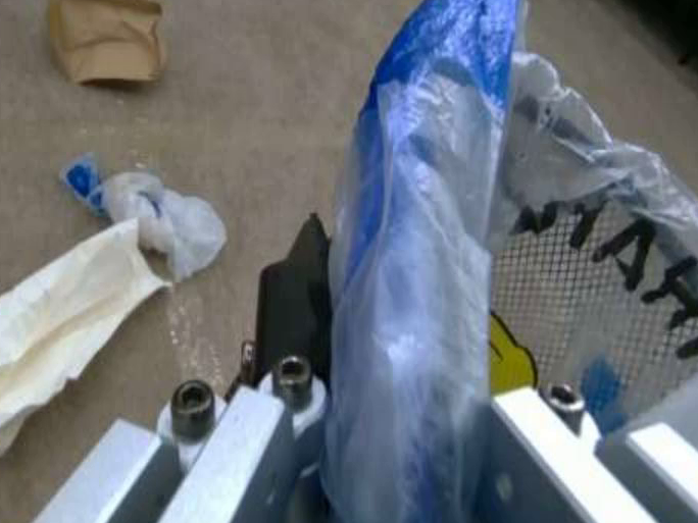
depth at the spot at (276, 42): 931 mm
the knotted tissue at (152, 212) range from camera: 533 mm
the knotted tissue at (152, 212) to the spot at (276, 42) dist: 488 mm
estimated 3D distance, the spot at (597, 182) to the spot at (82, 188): 532 mm
